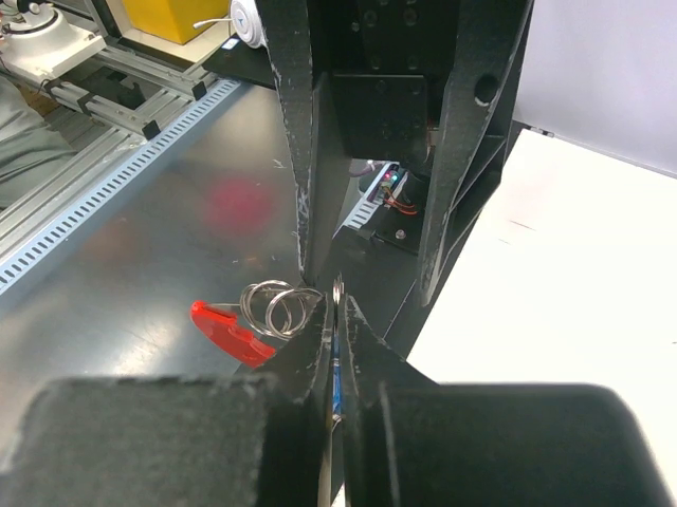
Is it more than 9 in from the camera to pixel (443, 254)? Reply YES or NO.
NO

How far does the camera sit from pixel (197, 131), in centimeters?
70.3 cm

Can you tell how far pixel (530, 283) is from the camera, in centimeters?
53.8 cm

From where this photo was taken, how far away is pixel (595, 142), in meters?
0.746 m

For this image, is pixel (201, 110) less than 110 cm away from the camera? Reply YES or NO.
YES

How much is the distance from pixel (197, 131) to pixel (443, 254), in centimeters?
65.2 cm

